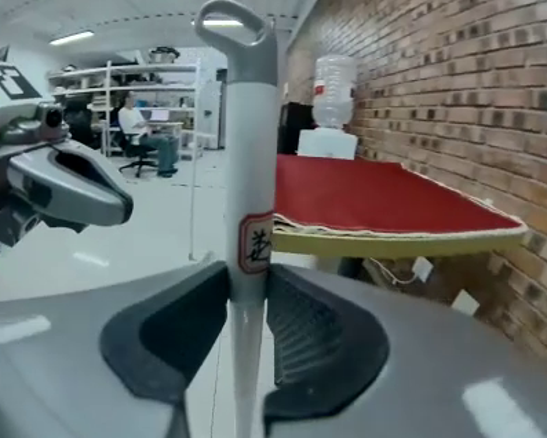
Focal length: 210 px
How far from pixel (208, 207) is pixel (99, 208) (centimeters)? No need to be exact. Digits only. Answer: 194
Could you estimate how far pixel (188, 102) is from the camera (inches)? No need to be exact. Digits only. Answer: 129
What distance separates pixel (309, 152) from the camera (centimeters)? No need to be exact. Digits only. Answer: 117
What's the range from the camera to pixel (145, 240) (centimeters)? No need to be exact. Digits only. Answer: 138
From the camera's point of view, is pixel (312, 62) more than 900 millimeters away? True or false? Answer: true
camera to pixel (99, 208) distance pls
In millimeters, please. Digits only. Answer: 122
